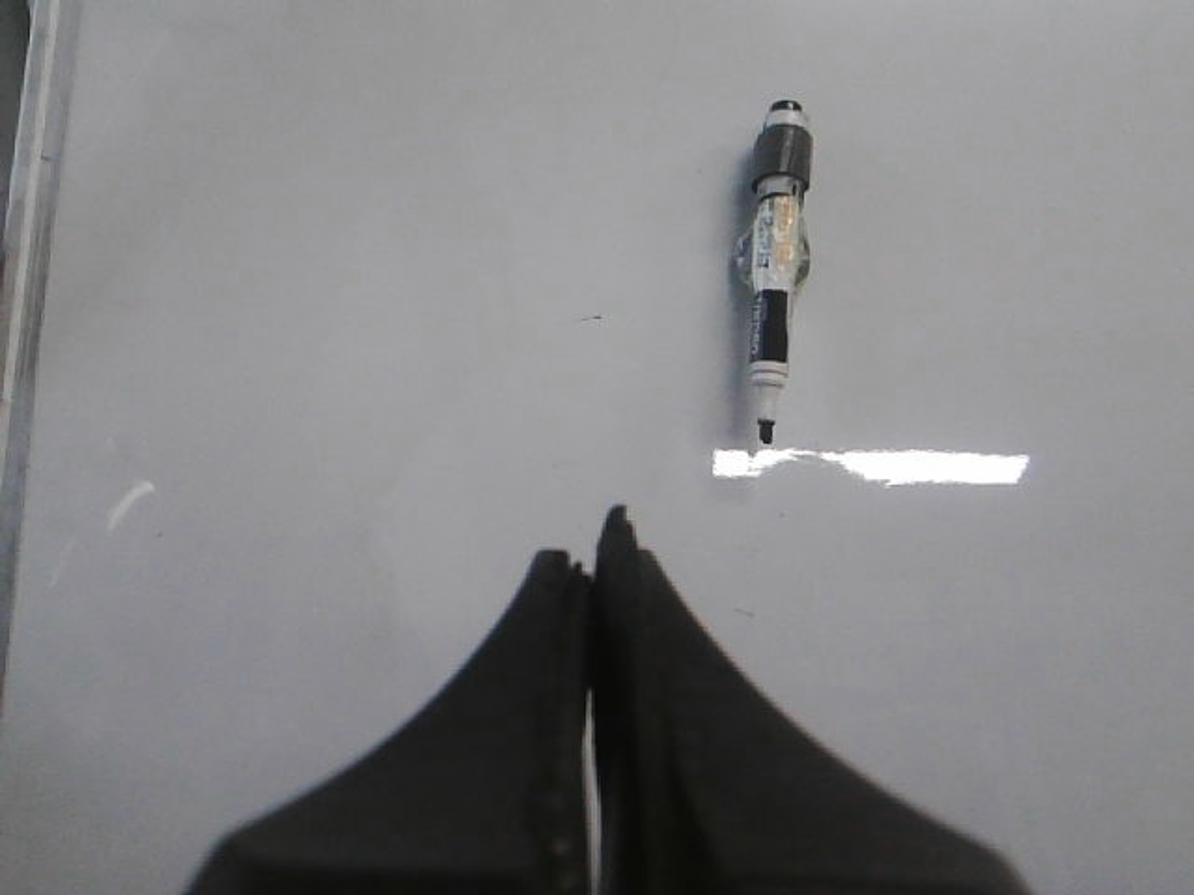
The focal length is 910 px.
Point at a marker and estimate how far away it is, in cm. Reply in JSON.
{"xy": [773, 250], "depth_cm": 35.9}
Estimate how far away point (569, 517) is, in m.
0.369
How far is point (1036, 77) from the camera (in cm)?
38.9
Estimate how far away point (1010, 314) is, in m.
0.373
